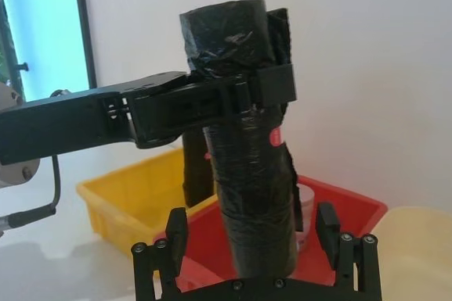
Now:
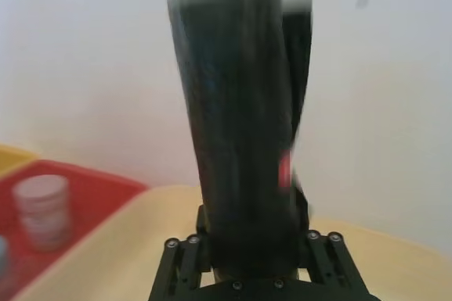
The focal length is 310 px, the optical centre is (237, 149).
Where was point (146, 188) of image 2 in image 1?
[384, 206]
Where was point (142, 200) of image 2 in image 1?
[389, 217]
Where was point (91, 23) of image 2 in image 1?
[340, 48]
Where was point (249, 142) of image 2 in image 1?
moved
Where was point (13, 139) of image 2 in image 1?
hidden
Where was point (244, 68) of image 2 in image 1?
moved
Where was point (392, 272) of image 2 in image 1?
out of view
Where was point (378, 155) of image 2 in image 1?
out of view
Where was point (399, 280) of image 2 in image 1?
out of view
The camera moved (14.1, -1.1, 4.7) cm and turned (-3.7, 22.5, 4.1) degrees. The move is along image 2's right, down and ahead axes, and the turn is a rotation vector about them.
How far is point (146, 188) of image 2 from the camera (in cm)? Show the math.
Same point in image 1: (384, 206)
Lens distortion: small
Without the rotation = (384, 206) rotated by (3.7, -22.5, -4.1) degrees = (255, 175)
Parallax in x = 255 − 146 = 109 px
Pixels from centre = 255 − 237 = 18 px
Depth = (focal length × move right − pixels from centre × move ahead) ÷ parallax = (310 × 14.1 − 18 × 4.7) ÷ 109 = (4371 − 84.6) ÷ 109 = 4286.4 ÷ 109 = 39.3 cm
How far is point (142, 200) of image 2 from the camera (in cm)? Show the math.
Same point in image 1: (389, 217)
Lens distortion: small
Without the rotation = (389, 217) rotated by (3.7, -22.5, -4.1) degrees = (259, 185)
Parallax in x = 259 − 142 = 117 px
Pixels from centre = 259 − 237 = 22 px
Depth = (focal length × move right − pixels from centre × move ahead) ÷ parallax = (310 × 14.1 − 22 × 4.7) ÷ 117 = (4371 − 103.4) ÷ 117 = 4267.6 ÷ 117 = 36.5 cm
